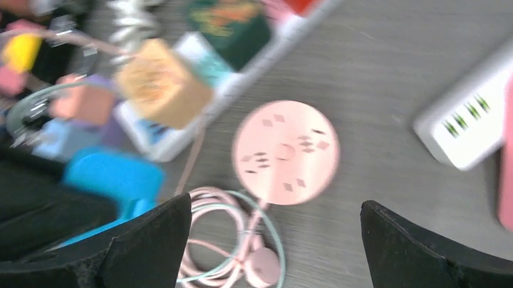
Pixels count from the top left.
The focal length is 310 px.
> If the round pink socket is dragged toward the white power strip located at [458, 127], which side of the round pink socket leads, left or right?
Right
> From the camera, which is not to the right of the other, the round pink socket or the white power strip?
The round pink socket
